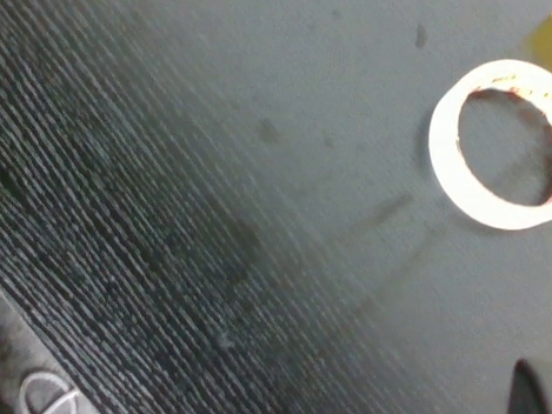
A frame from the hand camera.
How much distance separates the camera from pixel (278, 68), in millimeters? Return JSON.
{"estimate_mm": 400}

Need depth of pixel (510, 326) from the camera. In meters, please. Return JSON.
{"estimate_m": 0.401}

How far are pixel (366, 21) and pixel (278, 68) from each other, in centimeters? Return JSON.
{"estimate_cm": 6.4}

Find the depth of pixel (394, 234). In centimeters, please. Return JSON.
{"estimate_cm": 39.6}

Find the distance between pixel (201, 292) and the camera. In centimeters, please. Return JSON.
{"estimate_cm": 36.3}

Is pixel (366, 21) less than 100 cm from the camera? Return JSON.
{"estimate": true}

